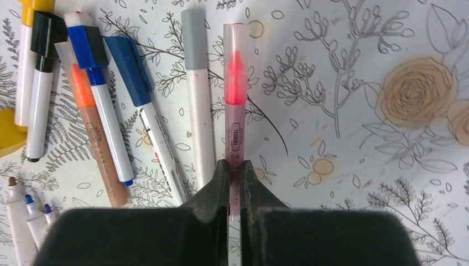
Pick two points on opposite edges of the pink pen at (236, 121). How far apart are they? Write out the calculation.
Actual size ≈ 1.0 cm
Edge pixels: (225, 122), (244, 121)
Size in pixels = sqrt((244 - 225)^2 + (122 - 121)^2) = 19 px
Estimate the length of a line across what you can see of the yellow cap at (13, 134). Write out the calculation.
Actual size ≈ 2.9 cm
Edge pixels: (13, 111), (13, 152)
Size in pixels = 152 - 111 = 41 px
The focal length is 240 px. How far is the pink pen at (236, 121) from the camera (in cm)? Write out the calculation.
Depth = focal length * actual size / size in pixels = 240 * 1.0 / 19 = 12.6 cm
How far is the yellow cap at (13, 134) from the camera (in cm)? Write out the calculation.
Depth = focal length * actual size / size in pixels = 240 * 2.9 / 41 = 17.0 cm
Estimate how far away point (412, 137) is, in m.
0.142
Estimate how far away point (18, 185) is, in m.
0.187
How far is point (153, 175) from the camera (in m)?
0.173
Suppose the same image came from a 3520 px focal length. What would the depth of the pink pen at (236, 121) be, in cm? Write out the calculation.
Depth = focal length * actual size / size in pixels = 3520 * 1.0 / 19 = 185.3 cm
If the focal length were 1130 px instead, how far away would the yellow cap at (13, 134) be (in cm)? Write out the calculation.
Depth = focal length * actual size / size in pixels = 1130 * 2.9 / 41 = 79.9 cm
